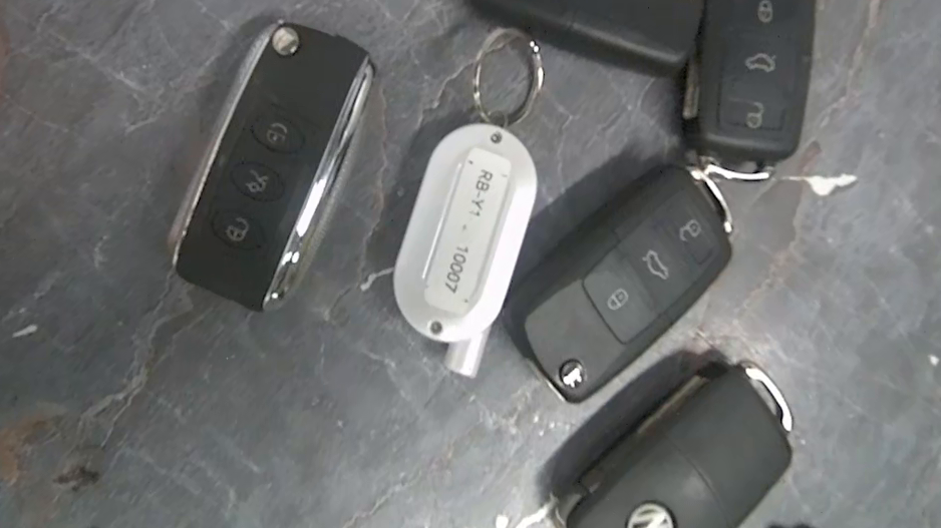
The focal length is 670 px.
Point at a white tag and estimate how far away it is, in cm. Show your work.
Pixel: (464, 213)
Edges: (432, 340), (499, 126)
Size in the image = √((499 - 432)² + (340 - 126)²) = 224 px
Physical size ≈ 5.5 cm
Distance from the camera = focal length · physical size / size in the image = 670 · 5.5 / 224 = 16.5 cm
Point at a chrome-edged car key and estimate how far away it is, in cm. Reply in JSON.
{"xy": [269, 168], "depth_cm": 16.1}
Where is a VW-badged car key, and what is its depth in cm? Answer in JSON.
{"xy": [680, 499], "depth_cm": 17.2}
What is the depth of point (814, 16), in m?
0.19
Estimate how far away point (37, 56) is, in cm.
17.5
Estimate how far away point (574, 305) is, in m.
0.17
